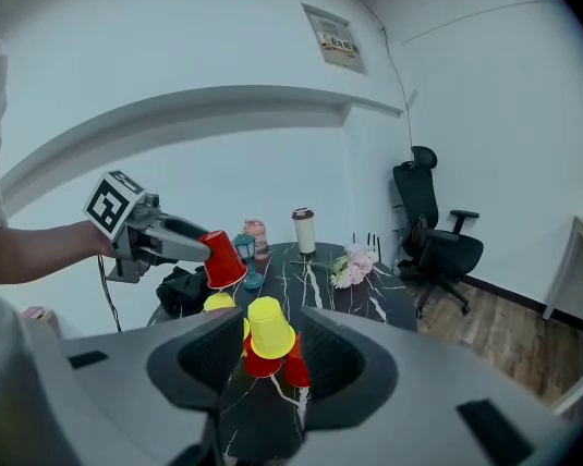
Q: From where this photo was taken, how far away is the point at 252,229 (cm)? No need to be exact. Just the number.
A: 67
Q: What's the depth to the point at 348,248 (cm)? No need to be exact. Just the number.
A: 52
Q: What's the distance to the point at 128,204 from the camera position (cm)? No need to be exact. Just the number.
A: 14
